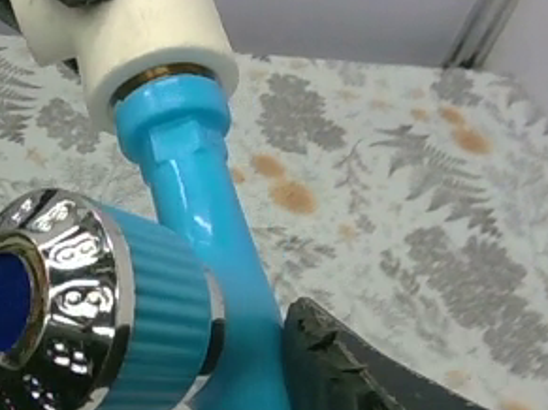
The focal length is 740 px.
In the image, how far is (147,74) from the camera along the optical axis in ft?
0.543

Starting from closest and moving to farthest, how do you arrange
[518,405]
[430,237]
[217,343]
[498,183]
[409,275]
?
1. [217,343]
2. [518,405]
3. [409,275]
4. [430,237]
5. [498,183]

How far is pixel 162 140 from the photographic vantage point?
0.531 feet

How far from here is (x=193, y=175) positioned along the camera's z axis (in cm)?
15.8

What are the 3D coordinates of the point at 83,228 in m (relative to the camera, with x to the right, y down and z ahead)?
(-0.030, 0.004, 0.112)

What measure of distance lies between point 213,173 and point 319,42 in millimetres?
751

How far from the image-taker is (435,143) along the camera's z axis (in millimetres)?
760

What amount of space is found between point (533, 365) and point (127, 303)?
0.525m

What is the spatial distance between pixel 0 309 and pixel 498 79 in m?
0.856

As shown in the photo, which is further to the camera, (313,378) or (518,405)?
(518,405)

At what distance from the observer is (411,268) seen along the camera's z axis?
0.615 m

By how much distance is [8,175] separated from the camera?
547mm

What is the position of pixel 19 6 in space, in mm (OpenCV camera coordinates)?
(-62, -49, 175)

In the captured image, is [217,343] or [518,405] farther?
[518,405]

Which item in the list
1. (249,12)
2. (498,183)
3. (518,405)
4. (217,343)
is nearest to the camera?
(217,343)

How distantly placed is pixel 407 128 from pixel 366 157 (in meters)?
0.079

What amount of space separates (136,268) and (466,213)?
1.994 ft

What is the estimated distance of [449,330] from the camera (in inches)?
22.77

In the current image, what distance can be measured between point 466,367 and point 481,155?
0.915 feet

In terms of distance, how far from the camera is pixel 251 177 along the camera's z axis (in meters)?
0.637

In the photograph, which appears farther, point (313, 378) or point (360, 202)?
point (360, 202)

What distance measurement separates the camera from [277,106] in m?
0.726

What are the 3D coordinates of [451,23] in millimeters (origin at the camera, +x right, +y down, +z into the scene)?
(205, -215, 929)
